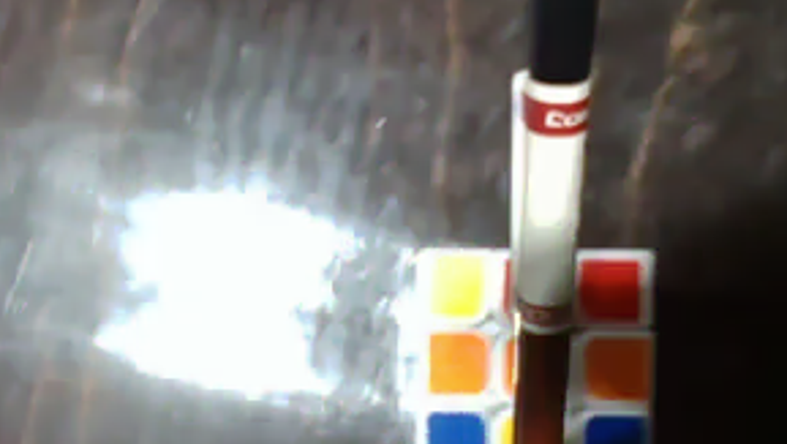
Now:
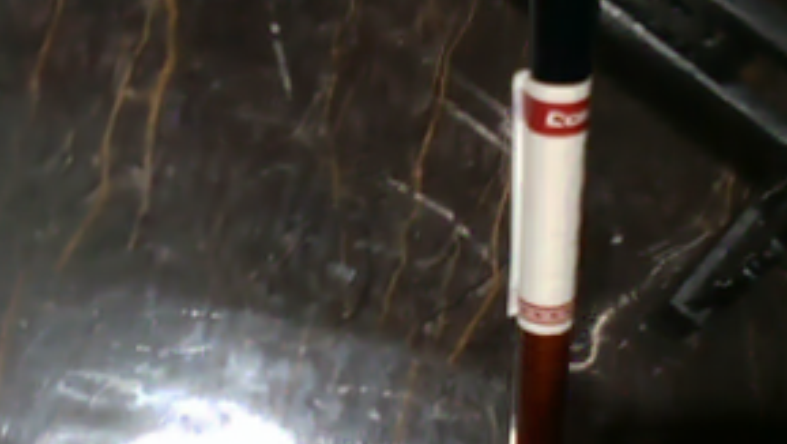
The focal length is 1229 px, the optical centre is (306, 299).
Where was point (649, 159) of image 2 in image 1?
out of view
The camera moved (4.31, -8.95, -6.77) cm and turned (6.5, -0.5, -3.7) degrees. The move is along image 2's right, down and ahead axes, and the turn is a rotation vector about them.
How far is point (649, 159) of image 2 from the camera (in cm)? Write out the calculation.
Match in image 1: out of view, so can't triangulate
Estimated depth ≈ 44.5 cm
